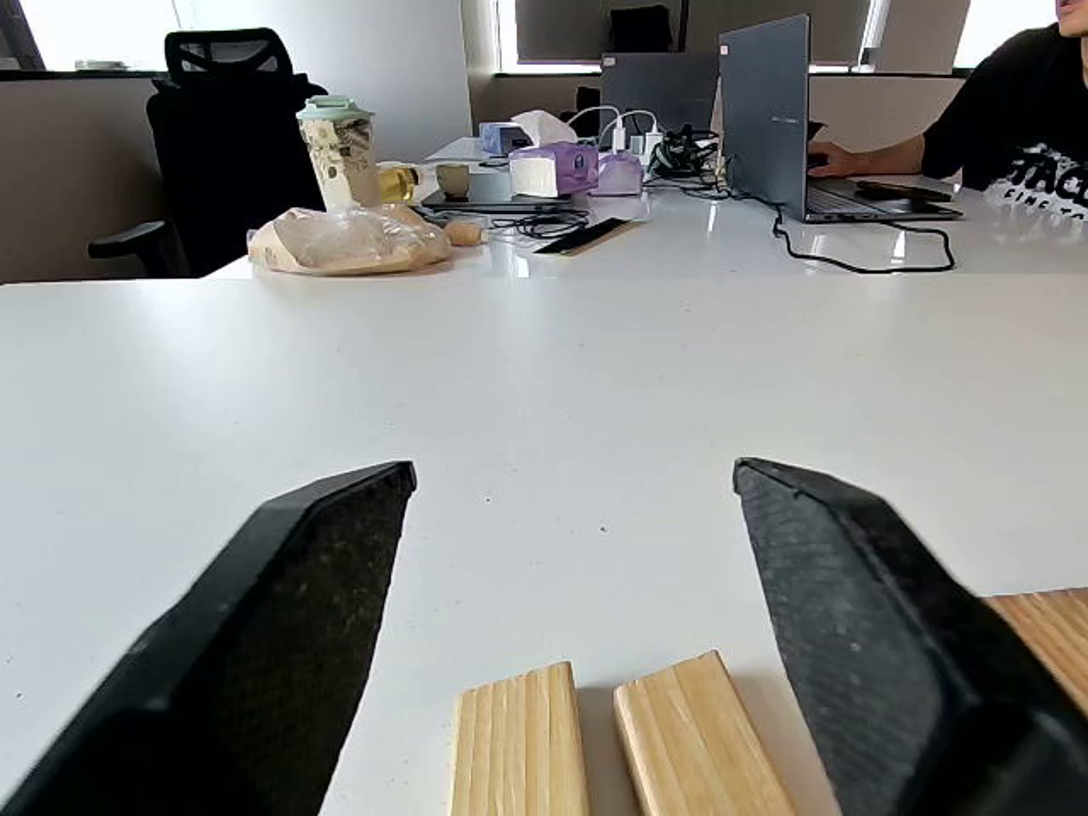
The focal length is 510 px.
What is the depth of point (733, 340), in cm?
39.3
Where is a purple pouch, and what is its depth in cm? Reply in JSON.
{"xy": [599, 169], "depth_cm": 87.0}
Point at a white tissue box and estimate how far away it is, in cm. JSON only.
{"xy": [544, 172], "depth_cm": 75.9}
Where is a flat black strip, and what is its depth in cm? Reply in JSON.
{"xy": [585, 233], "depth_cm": 66.1}
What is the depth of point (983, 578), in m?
0.205
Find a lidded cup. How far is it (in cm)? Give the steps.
Pixel: (339, 143)
Edge pixels: (310, 155), (371, 148)
Size in pixels = √((371 - 310)² + (155 - 148)²) = 61 px
Real size ≈ 7.3 cm
Depth = focal length · real size / size in pixels = 510 · 7.3 / 61 = 61.0 cm
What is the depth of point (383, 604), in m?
0.086
